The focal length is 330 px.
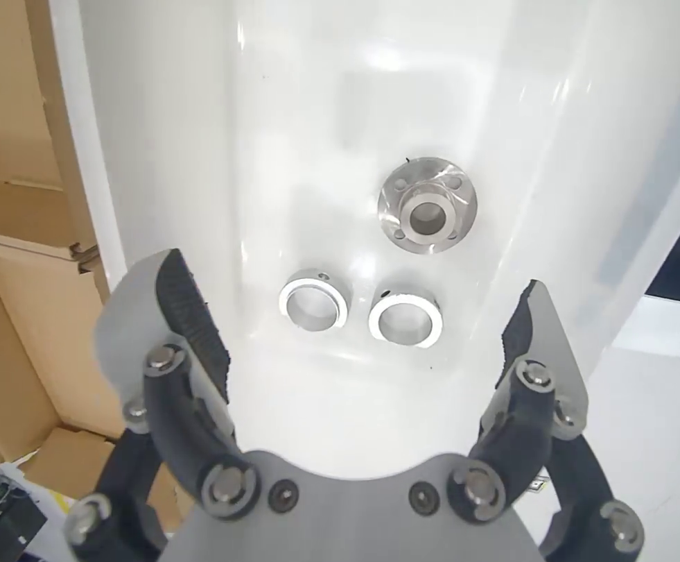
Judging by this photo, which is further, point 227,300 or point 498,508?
point 227,300

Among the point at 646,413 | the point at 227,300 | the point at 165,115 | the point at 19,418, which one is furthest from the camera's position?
the point at 646,413

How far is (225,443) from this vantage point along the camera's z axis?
0.07 m

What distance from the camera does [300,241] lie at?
22.0cm

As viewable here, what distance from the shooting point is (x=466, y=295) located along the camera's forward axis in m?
0.22

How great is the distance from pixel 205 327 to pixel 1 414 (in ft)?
1.41

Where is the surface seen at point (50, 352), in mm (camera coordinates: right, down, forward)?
(-300, 74, 343)

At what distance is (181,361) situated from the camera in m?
0.08

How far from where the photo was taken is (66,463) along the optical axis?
1.248 ft

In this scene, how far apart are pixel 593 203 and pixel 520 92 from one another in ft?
0.25

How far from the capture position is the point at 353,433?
0.31m

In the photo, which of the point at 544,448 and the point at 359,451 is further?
the point at 359,451

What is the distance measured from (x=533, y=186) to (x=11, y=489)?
4.17 metres

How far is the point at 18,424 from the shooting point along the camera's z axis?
370mm

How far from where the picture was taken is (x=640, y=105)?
14.6 centimetres

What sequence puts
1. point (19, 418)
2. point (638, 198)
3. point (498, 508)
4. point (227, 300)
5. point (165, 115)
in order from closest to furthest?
point (498, 508), point (638, 198), point (165, 115), point (227, 300), point (19, 418)

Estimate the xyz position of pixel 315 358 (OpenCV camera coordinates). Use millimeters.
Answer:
(-19, 62, 269)

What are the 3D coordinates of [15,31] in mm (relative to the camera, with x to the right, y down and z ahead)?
(-204, -155, 187)

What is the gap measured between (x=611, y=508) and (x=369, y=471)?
31.3cm

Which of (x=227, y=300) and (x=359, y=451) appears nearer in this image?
(x=227, y=300)

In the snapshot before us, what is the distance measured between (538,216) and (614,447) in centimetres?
153.5

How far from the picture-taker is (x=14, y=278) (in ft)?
0.98

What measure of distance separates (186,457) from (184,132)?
0.635 feet
